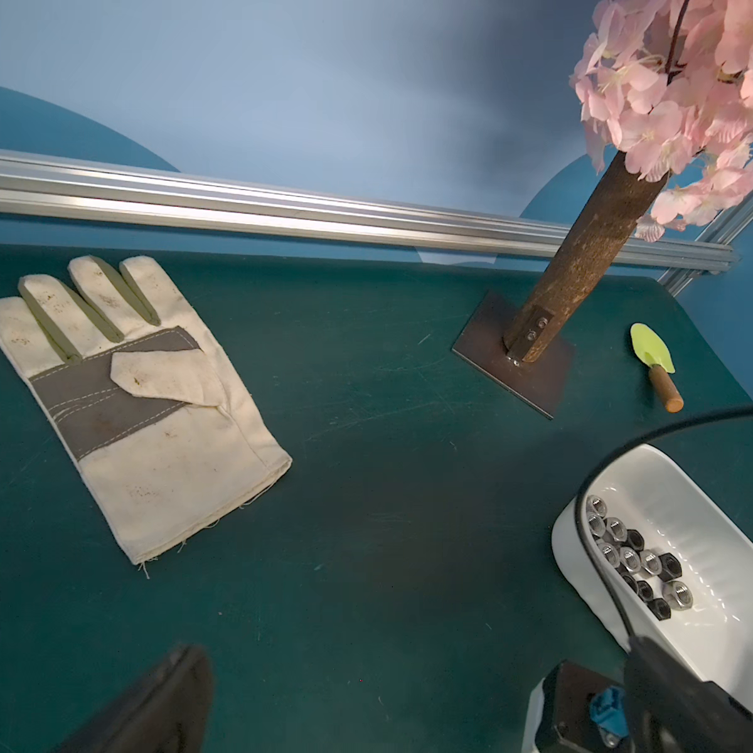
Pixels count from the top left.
How far the fingers are from the beige work glove at (x=132, y=405)?
Distance from the fingertips to the beige work glove at (x=132, y=405): 0.318 metres.

